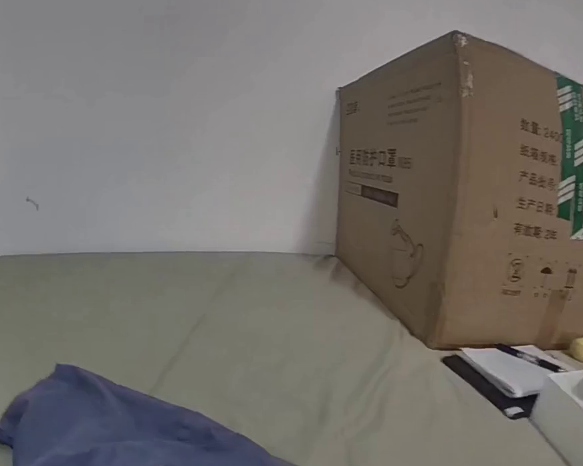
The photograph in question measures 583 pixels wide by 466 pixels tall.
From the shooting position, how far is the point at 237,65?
1.051 metres

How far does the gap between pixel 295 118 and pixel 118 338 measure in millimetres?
829

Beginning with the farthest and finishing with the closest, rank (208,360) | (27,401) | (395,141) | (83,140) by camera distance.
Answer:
(83,140) > (395,141) > (208,360) > (27,401)

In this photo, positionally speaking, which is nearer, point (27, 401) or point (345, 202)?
point (27, 401)

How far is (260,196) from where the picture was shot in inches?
44.53

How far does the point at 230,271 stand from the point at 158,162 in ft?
1.340

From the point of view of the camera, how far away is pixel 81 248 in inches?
40.96

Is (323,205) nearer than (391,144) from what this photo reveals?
No

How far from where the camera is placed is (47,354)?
1.396 feet

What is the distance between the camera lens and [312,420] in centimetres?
37.8

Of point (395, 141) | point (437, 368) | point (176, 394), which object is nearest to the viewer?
point (176, 394)

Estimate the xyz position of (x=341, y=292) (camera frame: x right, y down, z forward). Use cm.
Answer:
(11.1, 12.3, 82.3)

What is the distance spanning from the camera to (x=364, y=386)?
458 mm

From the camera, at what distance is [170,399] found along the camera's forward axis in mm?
375

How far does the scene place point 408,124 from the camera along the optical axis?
71.6cm

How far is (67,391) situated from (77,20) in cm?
108.4

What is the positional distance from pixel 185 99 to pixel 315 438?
37.82 inches

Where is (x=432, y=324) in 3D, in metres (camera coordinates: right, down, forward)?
(0.241, 0.137, 0.608)

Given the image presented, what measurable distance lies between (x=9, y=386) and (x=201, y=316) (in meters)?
0.335

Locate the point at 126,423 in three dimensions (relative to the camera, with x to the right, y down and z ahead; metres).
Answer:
(-0.148, 0.177, 0.298)

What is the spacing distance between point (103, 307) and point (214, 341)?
0.244 m

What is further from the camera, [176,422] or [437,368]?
[437,368]

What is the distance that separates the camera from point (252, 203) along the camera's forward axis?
112.9cm
